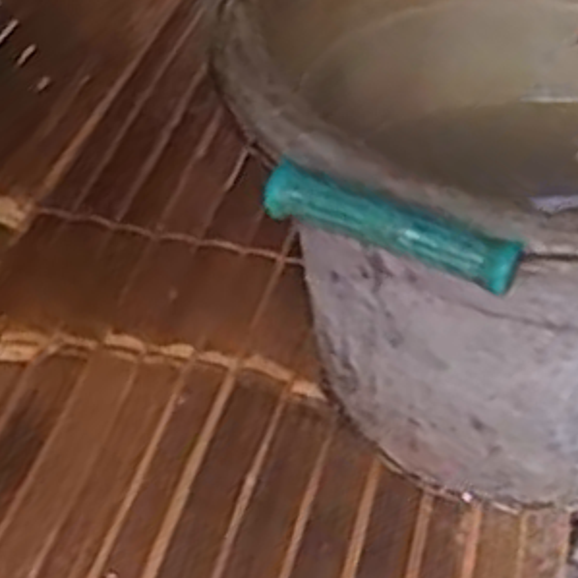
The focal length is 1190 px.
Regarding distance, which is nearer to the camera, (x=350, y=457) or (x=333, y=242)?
(x=333, y=242)

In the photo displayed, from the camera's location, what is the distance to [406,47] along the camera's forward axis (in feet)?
2.028

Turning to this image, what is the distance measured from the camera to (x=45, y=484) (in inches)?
20.46

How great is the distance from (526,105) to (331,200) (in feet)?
0.943

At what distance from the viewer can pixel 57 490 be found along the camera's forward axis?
1.700 ft

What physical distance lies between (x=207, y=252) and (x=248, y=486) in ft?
0.556

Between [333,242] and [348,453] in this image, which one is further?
[348,453]

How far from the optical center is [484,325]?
41.7 cm

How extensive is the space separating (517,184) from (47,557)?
28.4 centimetres

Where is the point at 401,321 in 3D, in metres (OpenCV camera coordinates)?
(0.042, 0.012, 0.440)

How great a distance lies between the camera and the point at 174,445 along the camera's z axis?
54.2cm

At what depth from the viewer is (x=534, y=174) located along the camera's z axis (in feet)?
1.925

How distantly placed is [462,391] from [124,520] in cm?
15.6

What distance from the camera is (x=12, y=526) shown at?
1.638 feet

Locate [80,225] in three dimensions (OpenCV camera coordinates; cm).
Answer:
(-11.3, -3.5, 66.6)

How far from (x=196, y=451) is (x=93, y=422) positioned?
5.0 centimetres

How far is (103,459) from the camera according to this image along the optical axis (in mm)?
535

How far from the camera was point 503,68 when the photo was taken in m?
0.603

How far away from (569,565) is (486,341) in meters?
0.122

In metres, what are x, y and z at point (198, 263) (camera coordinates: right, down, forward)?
(-0.046, -0.013, 0.625)
